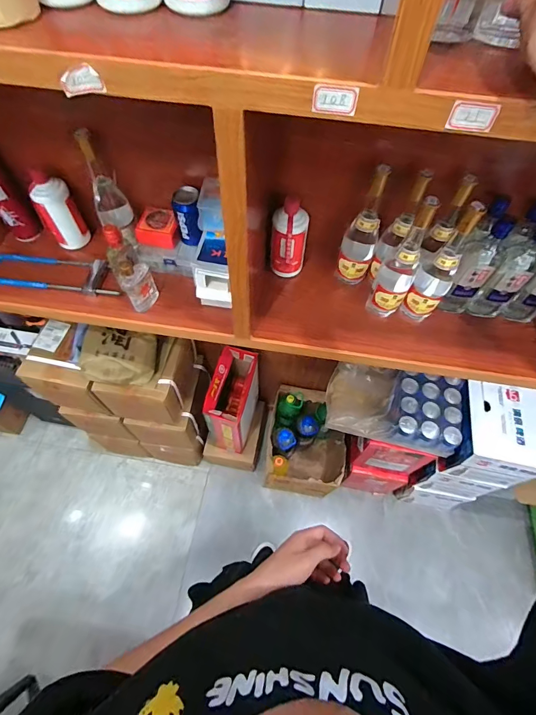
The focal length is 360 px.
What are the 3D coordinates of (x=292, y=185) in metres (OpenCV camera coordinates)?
(0.048, -0.338, 0.709)

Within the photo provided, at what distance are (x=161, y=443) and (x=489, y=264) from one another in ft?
4.30

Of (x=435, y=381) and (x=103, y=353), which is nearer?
(x=103, y=353)

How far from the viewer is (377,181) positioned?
0.65 m

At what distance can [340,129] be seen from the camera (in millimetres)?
634

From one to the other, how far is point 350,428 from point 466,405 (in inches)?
14.30

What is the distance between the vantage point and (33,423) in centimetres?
174.8

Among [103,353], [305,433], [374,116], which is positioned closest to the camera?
[374,116]

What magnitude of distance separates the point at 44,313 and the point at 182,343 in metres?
0.42

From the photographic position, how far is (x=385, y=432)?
43.97 inches

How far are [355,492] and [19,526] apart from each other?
142.7 cm

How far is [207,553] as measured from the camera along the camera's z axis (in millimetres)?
1516

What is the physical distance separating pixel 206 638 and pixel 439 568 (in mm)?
1576

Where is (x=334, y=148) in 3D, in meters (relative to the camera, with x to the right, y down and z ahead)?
(0.122, -0.380, 0.658)

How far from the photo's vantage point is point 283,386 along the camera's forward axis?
1541mm

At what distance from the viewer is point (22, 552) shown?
1459mm

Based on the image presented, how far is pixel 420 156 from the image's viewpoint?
0.63 m

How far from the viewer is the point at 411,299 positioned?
0.77 m

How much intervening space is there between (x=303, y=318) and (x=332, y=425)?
17.46 inches

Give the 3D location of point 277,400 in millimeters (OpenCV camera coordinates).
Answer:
(40, 185, 1551)

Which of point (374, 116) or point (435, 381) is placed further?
point (435, 381)

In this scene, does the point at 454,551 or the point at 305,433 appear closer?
the point at 305,433

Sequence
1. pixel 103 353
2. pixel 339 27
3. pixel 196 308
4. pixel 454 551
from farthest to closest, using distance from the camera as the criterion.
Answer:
pixel 454 551
pixel 103 353
pixel 196 308
pixel 339 27
